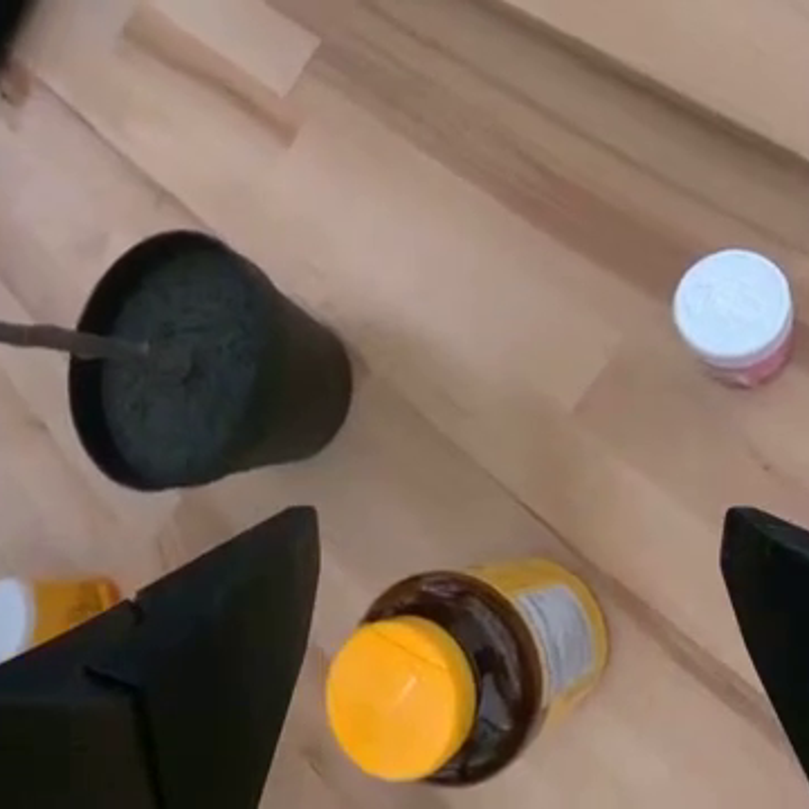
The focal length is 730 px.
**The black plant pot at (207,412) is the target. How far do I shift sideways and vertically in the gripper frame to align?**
5.0 inches to the left, then 2.5 inches down

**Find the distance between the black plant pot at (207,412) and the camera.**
13.2 inches

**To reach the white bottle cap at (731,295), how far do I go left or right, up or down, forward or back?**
3.2 inches to the right, then 0.2 inches up, then 6.0 inches forward

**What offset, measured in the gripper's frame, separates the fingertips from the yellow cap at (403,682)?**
1.1 inches to the left, then 3.9 inches down, then 3.2 inches forward

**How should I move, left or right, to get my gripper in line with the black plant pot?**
left

